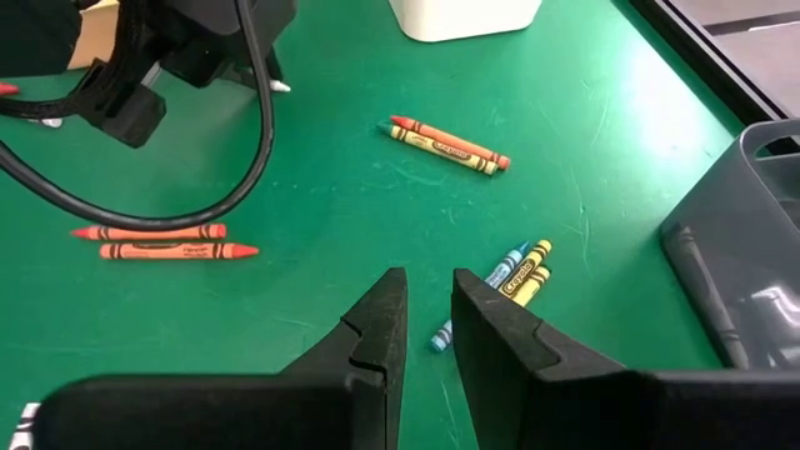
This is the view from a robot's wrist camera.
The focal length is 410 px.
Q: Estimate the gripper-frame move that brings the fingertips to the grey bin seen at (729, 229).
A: Right: 0.163 metres, then down: 0.022 metres, then forward: 0.099 metres
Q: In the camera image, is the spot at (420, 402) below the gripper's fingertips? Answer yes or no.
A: Yes
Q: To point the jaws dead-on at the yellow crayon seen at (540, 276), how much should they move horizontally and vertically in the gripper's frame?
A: Right: 0.074 metres, then down: 0.059 metres
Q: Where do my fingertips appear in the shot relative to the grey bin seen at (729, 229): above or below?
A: Below
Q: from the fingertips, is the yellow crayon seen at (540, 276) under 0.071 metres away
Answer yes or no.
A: No
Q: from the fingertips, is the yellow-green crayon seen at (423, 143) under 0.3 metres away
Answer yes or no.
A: Yes
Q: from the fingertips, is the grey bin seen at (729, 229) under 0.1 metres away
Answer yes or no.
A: No
